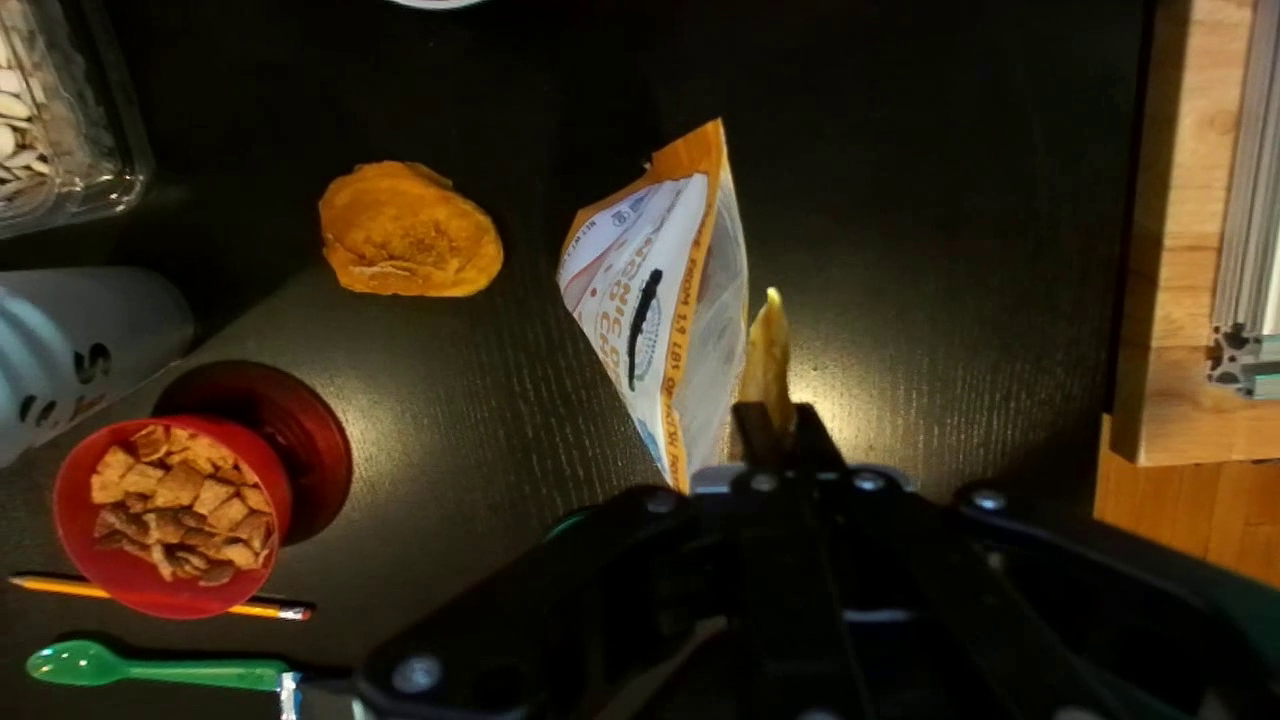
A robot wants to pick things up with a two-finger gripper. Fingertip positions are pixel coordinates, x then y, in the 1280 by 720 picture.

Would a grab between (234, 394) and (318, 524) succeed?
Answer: No

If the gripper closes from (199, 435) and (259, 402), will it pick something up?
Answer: No

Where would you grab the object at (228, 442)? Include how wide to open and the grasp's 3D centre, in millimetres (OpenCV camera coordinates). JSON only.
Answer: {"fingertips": [[239, 471], [322, 456]], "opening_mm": 51, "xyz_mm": [-214, 58, 431]}

